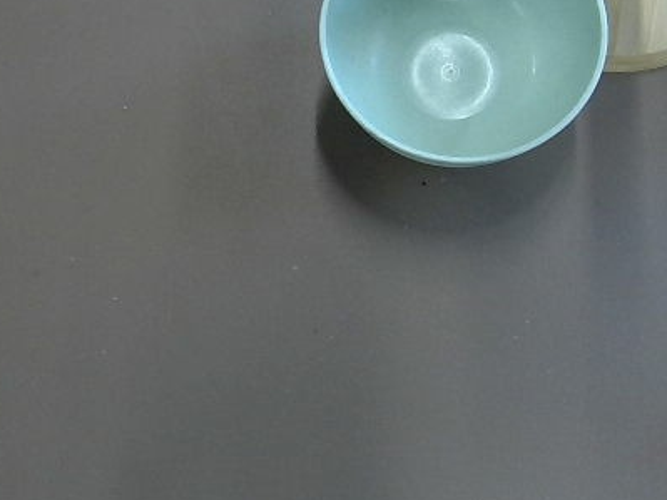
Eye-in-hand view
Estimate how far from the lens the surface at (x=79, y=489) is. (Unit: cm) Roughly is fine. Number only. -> 39
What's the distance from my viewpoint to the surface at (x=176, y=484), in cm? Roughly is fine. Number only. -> 39
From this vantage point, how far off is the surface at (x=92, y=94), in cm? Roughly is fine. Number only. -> 43
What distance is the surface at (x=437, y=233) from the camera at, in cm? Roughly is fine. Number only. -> 40
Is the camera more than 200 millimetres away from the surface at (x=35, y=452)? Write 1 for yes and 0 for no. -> 1
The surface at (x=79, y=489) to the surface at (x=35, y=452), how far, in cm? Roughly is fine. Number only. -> 3
